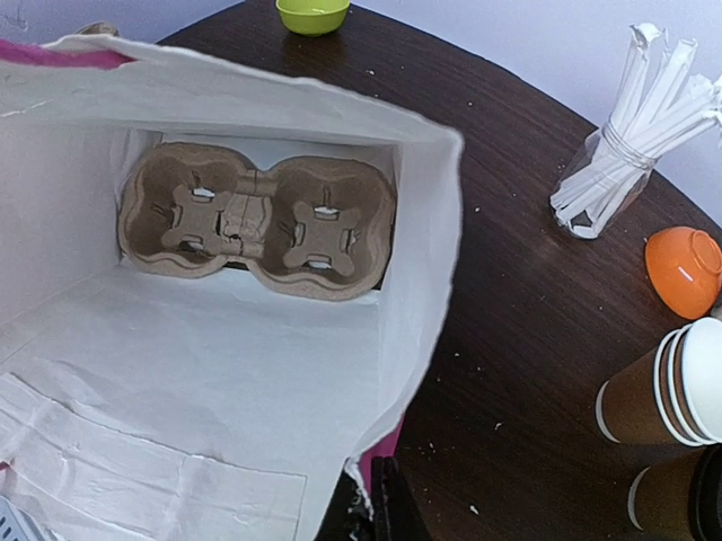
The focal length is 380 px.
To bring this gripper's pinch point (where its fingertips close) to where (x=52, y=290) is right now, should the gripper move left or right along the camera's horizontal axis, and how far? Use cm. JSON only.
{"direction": "left", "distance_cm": 19.2}

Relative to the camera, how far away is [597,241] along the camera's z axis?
1.198 ft

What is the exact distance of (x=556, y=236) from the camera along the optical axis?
363 mm

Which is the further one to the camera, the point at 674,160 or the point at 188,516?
the point at 674,160

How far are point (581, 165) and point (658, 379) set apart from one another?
0.707 feet

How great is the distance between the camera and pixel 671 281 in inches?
12.69

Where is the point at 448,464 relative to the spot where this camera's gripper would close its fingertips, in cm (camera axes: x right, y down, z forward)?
(5.9, 9.2, 16.2)

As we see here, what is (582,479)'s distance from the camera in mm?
248

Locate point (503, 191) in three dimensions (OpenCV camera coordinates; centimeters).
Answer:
(14.6, -8.1, 38.5)

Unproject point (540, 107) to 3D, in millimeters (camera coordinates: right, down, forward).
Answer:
(247, -227, 472)

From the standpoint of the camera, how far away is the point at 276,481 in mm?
123

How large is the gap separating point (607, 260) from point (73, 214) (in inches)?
18.42

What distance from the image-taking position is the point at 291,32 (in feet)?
1.715

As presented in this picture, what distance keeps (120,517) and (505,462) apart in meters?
0.259

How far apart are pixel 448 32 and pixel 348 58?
193 mm

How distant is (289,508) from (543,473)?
232mm

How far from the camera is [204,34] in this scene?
1.698 ft

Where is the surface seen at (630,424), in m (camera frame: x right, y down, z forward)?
(0.202, 0.120, 0.228)

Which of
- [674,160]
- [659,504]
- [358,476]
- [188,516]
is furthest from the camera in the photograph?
[674,160]

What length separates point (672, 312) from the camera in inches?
12.97

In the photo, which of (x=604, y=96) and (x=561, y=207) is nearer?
(x=561, y=207)

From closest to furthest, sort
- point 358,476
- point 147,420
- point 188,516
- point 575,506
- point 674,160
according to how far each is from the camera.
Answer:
point 358,476 < point 188,516 < point 147,420 < point 575,506 < point 674,160

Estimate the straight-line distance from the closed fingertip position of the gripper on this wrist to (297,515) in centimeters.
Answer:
4.2

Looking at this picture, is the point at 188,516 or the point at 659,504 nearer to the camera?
the point at 188,516

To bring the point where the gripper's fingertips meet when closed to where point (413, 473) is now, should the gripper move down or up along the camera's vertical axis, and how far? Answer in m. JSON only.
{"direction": "down", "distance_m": 0.095}

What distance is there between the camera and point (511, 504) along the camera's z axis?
0.240 metres

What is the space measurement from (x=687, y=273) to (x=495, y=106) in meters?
0.317
